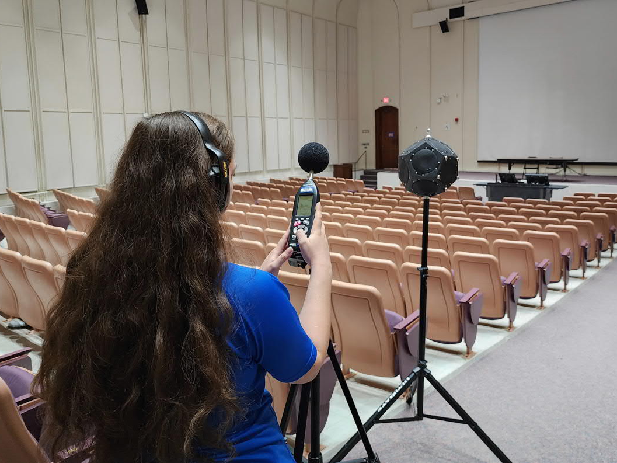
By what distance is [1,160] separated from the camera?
431 inches

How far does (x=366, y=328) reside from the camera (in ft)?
10.6

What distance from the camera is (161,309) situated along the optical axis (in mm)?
1141

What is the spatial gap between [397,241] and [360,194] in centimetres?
571

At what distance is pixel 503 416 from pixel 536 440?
27 cm

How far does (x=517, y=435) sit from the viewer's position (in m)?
2.86

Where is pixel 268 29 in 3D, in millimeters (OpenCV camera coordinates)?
(-1207, -6054, 16207)

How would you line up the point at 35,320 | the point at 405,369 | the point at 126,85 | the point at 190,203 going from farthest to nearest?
the point at 126,85 → the point at 35,320 → the point at 405,369 → the point at 190,203

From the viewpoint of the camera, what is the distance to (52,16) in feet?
37.5

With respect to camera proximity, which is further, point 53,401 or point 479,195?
point 479,195

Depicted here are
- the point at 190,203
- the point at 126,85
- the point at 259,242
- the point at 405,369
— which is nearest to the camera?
the point at 190,203

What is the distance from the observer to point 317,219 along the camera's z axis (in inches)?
60.9

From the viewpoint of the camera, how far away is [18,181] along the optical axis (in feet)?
36.9

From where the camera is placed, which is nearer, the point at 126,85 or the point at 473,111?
the point at 126,85

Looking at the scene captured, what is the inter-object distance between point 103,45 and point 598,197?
10933 millimetres

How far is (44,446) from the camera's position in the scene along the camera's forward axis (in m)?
1.43

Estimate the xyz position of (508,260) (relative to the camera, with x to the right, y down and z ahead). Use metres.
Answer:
(1.84, 0.27, 4.99)

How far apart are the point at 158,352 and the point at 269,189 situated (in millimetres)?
10747

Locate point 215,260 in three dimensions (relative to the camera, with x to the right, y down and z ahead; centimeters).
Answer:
(-21, 7, 121)

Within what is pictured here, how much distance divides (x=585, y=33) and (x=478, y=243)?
13.5 metres

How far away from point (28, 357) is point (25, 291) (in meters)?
1.60

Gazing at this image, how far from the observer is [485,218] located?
24.1 feet

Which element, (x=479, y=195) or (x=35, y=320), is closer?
(x=35, y=320)
